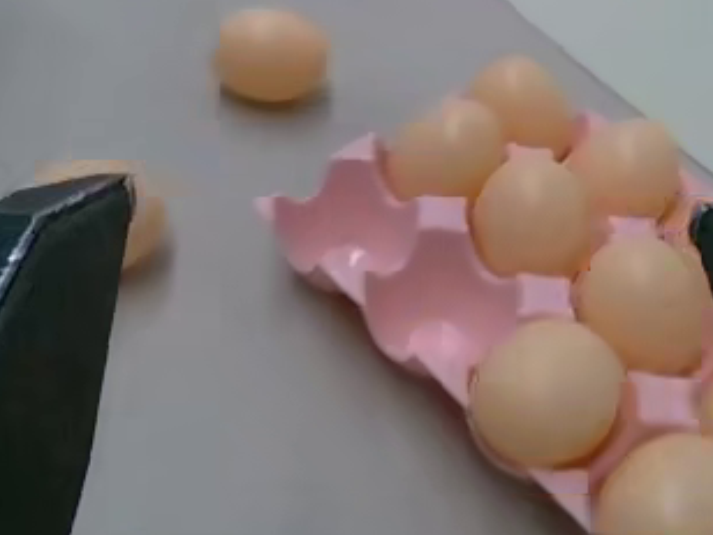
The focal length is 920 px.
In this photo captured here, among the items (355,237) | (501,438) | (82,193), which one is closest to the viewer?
(82,193)

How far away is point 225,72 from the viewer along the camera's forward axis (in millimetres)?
368

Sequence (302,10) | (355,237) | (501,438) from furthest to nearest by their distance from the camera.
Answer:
(302,10), (355,237), (501,438)

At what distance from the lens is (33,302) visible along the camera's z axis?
0.233ft

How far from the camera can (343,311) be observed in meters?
0.319

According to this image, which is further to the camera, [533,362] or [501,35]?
[501,35]

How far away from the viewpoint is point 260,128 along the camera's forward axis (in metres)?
0.371

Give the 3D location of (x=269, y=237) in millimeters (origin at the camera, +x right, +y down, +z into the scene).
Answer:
(-32, -11, 334)

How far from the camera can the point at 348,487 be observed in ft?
0.913

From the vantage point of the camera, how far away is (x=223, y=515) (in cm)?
26.7

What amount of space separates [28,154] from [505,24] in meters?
0.234

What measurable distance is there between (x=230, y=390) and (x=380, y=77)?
17.3cm

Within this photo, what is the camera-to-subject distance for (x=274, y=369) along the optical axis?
0.983ft

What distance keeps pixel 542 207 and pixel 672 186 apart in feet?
0.189

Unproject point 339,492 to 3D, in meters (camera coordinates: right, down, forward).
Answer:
(-0.005, 0.065, 0.277)

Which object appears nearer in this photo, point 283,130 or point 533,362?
point 533,362

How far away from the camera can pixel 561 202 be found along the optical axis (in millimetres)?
299

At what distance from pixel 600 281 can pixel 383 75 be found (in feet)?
0.534

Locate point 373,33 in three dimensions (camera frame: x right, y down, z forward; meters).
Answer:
(0.008, -0.111, 0.425)

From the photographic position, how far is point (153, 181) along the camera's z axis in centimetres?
34.4

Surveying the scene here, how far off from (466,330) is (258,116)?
13.5 centimetres

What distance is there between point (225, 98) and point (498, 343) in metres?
0.168

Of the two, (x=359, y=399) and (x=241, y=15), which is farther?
(x=241, y=15)
